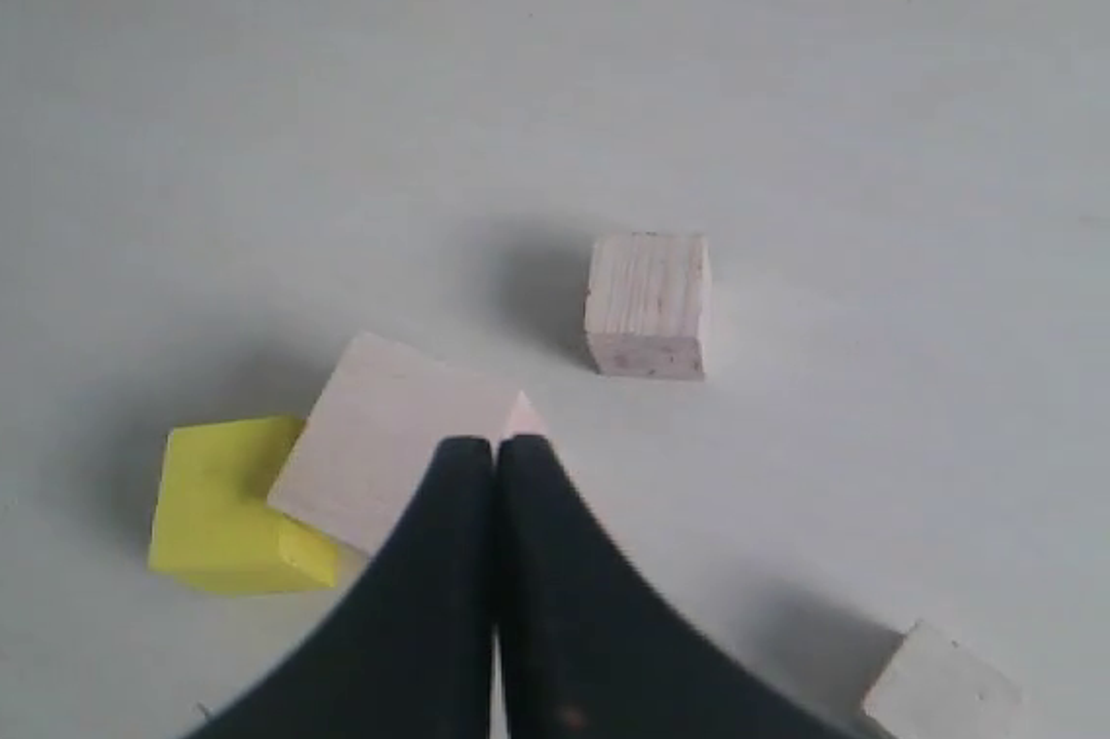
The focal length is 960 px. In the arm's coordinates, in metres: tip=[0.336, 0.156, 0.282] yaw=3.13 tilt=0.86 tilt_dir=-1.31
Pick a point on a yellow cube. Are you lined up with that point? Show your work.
Yellow cube: at (219, 541)
Spot straight below the gripper: (692, 661)
Offset right in the image ≈ -0.186 m
Offset up in the image ≈ 0.043 m
Image right, in the arm's axes = (cos(yaw), sin(yaw)) = (cos(3.13), sin(3.13)) = (-1.000, 0.012)
Image up, in the arm's axes = (-sin(yaw), cos(yaw)) = (-0.012, -1.000)
Move = offset right * image right + offset up * image up = -0.186 * (-1.000, 0.012) + 0.043 * (-0.012, -1.000) = (0.185, -0.045) m
Goal = tip + move = (0.336, 0.156) + (0.185, -0.045) = (0.521, 0.111) m
Length of the move = sqrt(0.185^2 + (-0.045)^2) = 0.190 m
Lined up (within 0.02 m)? 0.190 >= 0.02, so no
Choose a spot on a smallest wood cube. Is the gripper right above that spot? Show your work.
Smallest wood cube: at (648, 293)
Spot straight below the gripper: (692, 661)
Offset right in the image ≈ -0.004 m
Offset up in the image ≈ 0.144 m
Image right, in the arm's axes = (cos(yaw), sin(yaw)) = (cos(3.13), sin(3.13)) = (-1.000, 0.012)
Image up, in the arm's axes = (-sin(yaw), cos(yaw)) = (-0.012, -1.000)
Move = offset right * image right + offset up * image up = -0.004 * (-1.000, 0.012) + 0.144 * (-0.012, -1.000) = (0.002, -0.144) m
Goal = tip + move = (0.336, 0.156) + (0.002, -0.144) = (0.338, 0.012) m
Length of the move = sqrt(0.002^2 + (-0.144)^2) = 0.144 m
Lined up (within 0.02 m)? 0.144 >= 0.02, so no
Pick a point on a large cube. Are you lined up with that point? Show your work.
Large cube: at (379, 420)
Spot straight below the gripper: (692, 661)
Offset right in the image ≈ -0.111 m
Offset up in the image ≈ 0.085 m
Image right, in the arm's axes = (cos(yaw), sin(yaw)) = (cos(3.13), sin(3.13)) = (-1.000, 0.012)
Image up, in the arm's axes = (-sin(yaw), cos(yaw)) = (-0.012, -1.000)
Move = offset right * image right + offset up * image up = -0.111 * (-1.000, 0.012) + 0.085 * (-0.012, -1.000) = (0.110, -0.086) m
Goal = tip + move = (0.336, 0.156) + (0.110, -0.086) = (0.446, 0.070) m
Length of the move = sqrt(0.110^2 + (-0.086)^2) = 0.140 m
Lined up (within 0.02 m)? 0.140 >= 0.02, so no
